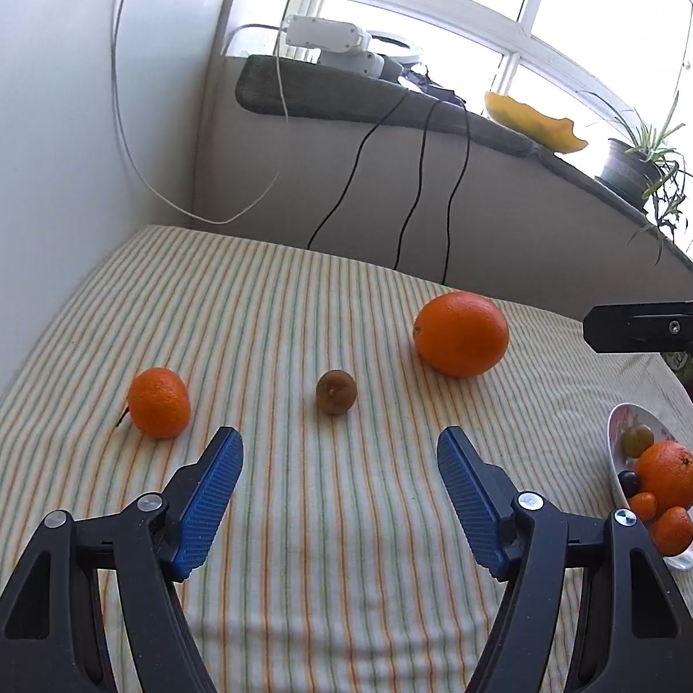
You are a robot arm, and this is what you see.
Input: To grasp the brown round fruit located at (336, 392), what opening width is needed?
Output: 2.5 centimetres.
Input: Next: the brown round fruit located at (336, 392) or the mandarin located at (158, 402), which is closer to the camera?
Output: The mandarin.
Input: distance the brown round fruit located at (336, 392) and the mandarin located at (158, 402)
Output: 9.9 centimetres.
